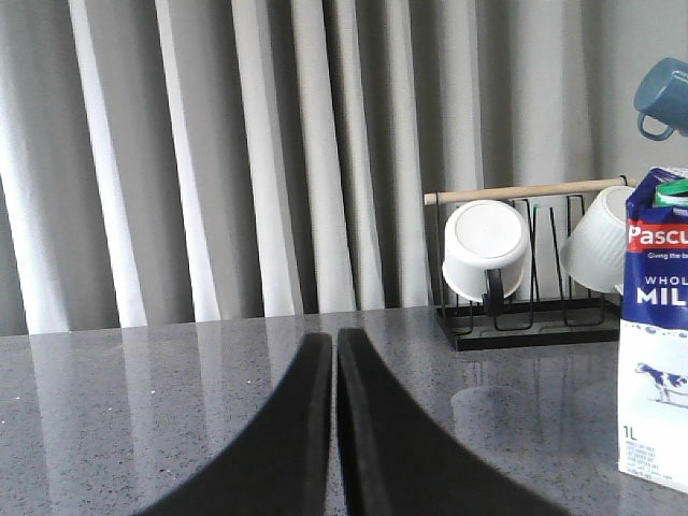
[request] From where the camera stands, is the spot at (131, 76) or the spot at (38, 424) closer?
[1] the spot at (38, 424) [2] the spot at (131, 76)
[reply] 1
[request] How far into the scene is the spot at (346, 455), counting from the camera?
[1] 17.1 cm [2] 8.8 cm
[reply] 2
[request] Is it the spot at (347, 320) or the spot at (584, 254) that's farther from the camera?
[1] the spot at (347, 320) [2] the spot at (584, 254)
[reply] 1
[request] Depth estimate for the spot at (577, 120), please.
[1] 16.9 cm [2] 46.7 cm [3] 28.1 cm [4] 77.5 cm
[reply] 4
[request] Estimate the distance between the camera and the spot at (493, 258).
[1] 55.3 cm [2] 26.3 cm
[reply] 1
